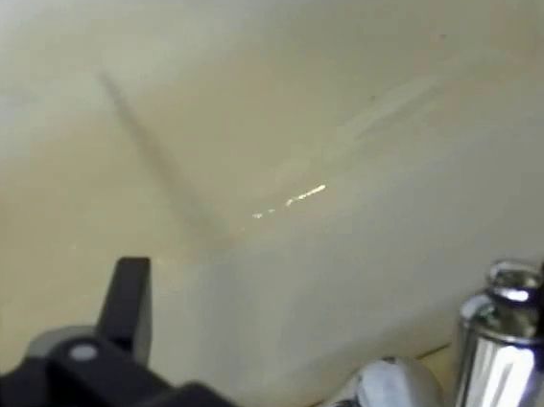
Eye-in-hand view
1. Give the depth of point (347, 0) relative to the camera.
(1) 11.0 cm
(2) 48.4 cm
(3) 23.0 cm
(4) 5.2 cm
2
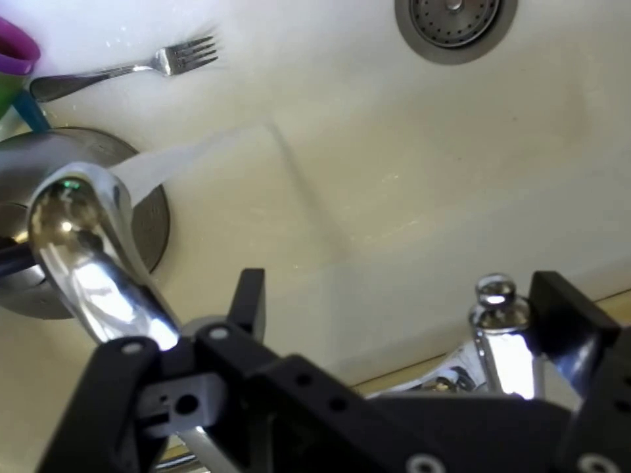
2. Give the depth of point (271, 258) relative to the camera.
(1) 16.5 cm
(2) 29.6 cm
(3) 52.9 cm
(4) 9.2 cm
3
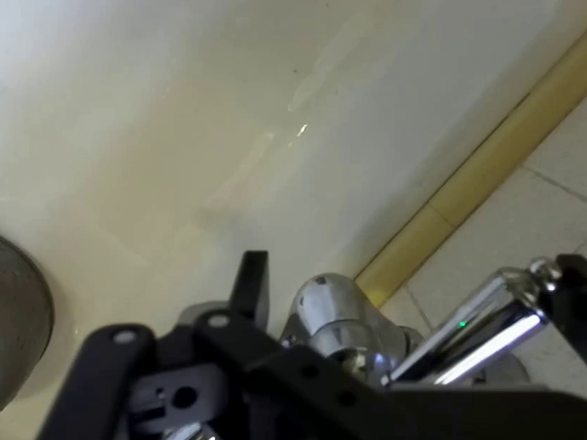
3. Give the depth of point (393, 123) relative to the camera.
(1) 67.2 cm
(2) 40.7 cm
2
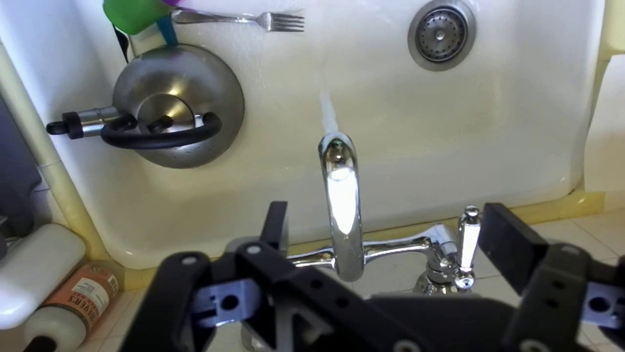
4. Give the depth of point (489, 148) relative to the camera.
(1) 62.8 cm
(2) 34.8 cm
1
